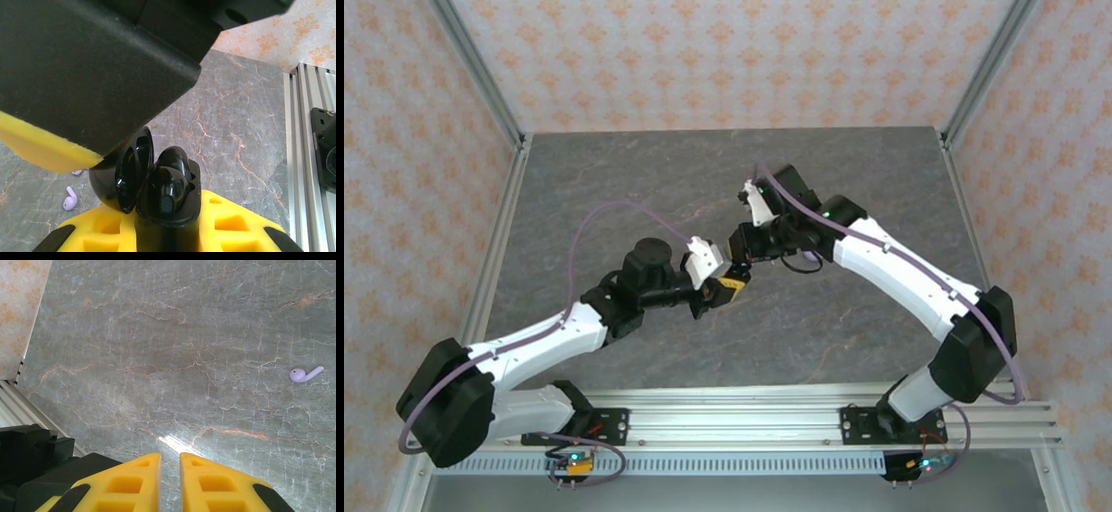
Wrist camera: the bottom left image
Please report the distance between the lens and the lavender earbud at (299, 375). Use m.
It's roughly 0.226 meters from the lens.
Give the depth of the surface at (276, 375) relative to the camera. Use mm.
Its depth is about 248 millimeters.
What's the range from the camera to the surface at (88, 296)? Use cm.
I'd say 41.8 centimeters.
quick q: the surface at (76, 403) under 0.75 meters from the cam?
Yes.
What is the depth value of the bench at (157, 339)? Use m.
Somewhere near 0.332 meters.
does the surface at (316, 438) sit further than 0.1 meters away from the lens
Yes.
